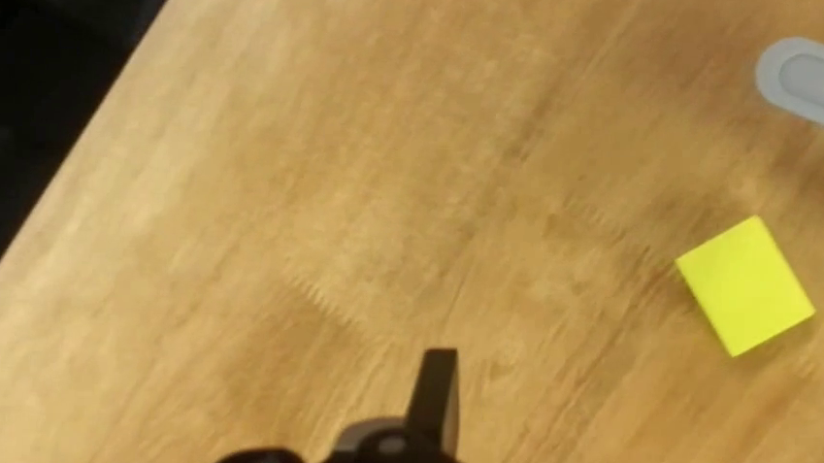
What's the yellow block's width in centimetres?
2.8 centimeters.
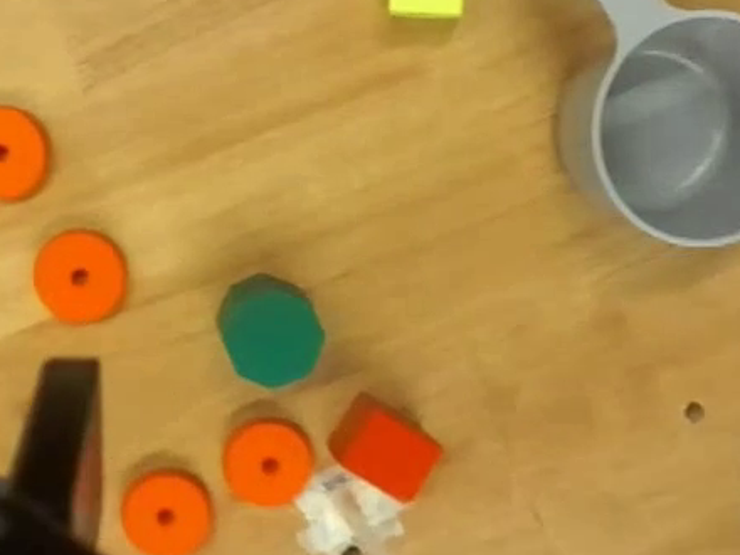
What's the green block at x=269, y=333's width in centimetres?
3.8 centimeters.
